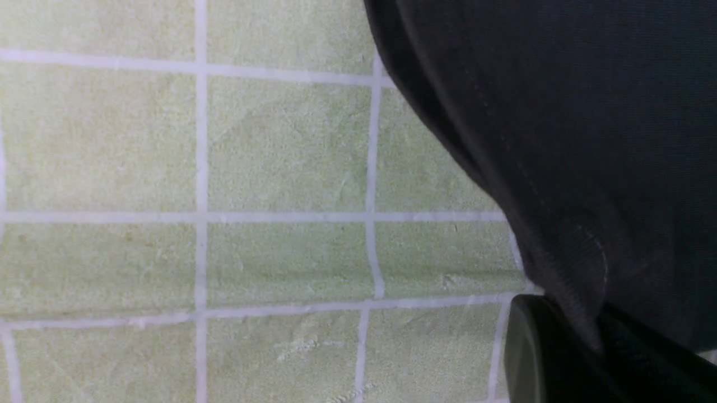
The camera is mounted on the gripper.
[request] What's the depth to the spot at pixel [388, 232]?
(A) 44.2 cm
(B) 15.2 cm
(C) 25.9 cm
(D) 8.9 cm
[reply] (B)
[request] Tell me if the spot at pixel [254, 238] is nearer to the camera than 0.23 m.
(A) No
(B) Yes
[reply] (B)
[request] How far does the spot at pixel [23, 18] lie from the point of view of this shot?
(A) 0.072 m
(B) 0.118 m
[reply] (B)
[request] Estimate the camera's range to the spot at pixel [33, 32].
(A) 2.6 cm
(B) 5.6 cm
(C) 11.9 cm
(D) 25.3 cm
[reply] (C)
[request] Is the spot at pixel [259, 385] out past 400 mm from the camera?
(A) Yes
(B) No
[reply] (B)
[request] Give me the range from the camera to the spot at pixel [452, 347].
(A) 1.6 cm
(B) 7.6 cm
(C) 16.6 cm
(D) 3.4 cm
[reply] (C)
